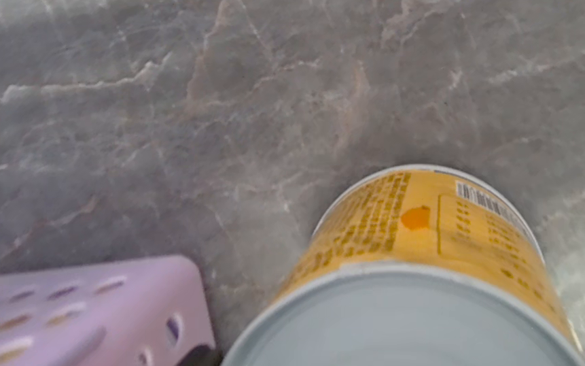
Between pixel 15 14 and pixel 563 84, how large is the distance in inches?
6.72

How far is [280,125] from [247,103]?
0.012 meters

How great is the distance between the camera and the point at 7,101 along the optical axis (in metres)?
0.172

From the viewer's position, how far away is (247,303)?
0.539 ft

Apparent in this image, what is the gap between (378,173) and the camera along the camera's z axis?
13.7 centimetres

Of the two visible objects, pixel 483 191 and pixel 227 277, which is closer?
pixel 483 191

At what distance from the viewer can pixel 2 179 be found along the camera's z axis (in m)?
0.181

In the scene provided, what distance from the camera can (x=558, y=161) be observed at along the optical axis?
121 mm

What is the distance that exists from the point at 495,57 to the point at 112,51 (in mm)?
118

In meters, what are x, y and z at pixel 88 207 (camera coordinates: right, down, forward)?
(-0.065, 0.006, 0.174)

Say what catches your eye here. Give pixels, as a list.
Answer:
- yellow can [420,256]

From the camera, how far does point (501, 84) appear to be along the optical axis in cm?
12.0

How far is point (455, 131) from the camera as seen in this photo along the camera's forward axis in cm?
12.8

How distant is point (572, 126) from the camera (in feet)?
0.384

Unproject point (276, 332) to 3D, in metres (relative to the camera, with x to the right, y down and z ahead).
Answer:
(-0.001, 0.021, 0.077)

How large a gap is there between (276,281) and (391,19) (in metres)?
0.087

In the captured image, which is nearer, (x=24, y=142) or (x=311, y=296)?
(x=311, y=296)

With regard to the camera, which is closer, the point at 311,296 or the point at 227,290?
the point at 311,296
